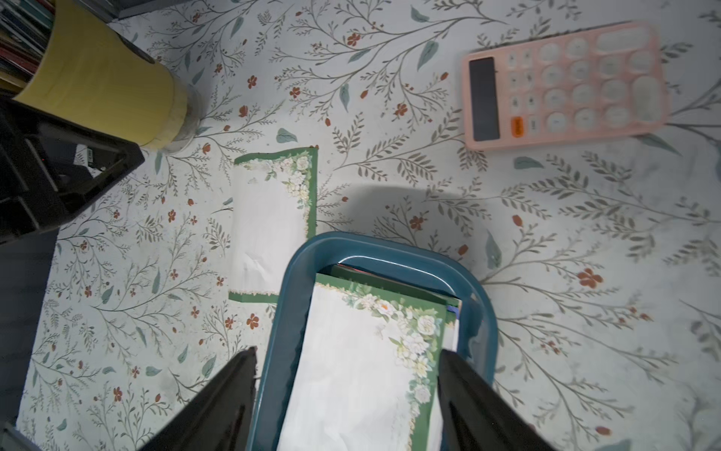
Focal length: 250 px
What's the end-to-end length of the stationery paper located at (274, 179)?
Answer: approximately 16.8 centimeters
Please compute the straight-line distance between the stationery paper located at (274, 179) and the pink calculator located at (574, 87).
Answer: approximately 30.3 centimeters
